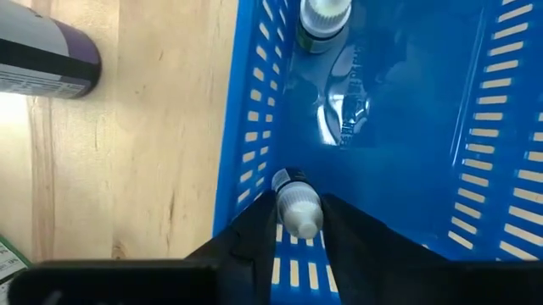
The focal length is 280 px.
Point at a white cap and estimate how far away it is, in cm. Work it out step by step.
Position in the image: (325, 13)
Endpoints: (300, 19), (348, 19)
Size in the image = 348 − 300 = 48 px
True size ≈ 1.6 cm
Depth = focal length × true size ÷ size in the image = 280 × 1.6 ÷ 48 = 9.3 cm
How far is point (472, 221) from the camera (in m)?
0.118
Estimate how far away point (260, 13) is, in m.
0.080
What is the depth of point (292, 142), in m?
0.133
